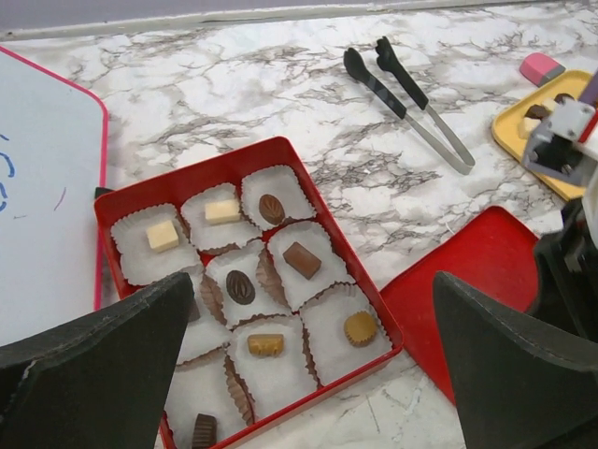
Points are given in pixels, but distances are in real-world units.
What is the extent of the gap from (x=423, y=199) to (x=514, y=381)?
1.321ft

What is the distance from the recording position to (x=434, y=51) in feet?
1.98

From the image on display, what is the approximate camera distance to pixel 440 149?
1.650 ft

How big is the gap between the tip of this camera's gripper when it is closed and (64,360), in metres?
0.09

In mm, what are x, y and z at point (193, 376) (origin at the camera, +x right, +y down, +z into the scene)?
(-91, 133, 358)

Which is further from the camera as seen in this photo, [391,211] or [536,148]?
[391,211]

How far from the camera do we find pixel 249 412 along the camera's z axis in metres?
0.34

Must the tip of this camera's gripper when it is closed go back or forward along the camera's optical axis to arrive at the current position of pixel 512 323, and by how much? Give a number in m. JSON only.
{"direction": "back", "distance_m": 0.059}

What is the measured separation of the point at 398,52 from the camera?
59.9 cm

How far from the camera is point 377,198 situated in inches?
18.36

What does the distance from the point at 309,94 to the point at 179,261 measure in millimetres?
287

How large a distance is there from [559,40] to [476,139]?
0.29m

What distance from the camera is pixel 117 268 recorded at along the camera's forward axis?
0.38 metres

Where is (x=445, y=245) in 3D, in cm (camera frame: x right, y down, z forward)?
(16.0, 2.3, 43.0)

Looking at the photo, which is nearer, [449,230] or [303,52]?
[449,230]

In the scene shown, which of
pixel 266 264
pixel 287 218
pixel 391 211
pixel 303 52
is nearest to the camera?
pixel 266 264

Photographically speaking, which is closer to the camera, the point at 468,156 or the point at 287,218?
the point at 287,218

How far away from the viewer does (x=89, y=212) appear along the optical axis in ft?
1.35

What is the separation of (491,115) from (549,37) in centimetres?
23.0

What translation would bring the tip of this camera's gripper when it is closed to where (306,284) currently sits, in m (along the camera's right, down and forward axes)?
(0.004, 0.039, 0.253)

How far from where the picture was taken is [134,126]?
1.695ft

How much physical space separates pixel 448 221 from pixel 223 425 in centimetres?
31.1

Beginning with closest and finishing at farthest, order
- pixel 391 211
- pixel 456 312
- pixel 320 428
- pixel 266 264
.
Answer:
pixel 456 312
pixel 320 428
pixel 266 264
pixel 391 211

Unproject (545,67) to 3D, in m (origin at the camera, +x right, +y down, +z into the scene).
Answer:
(0.358, -0.228, 0.559)

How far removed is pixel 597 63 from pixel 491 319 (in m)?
0.72

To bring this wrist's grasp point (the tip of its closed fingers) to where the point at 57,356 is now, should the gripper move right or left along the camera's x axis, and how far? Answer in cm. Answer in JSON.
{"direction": "left", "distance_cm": 5.0}

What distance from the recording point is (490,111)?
1.772 feet
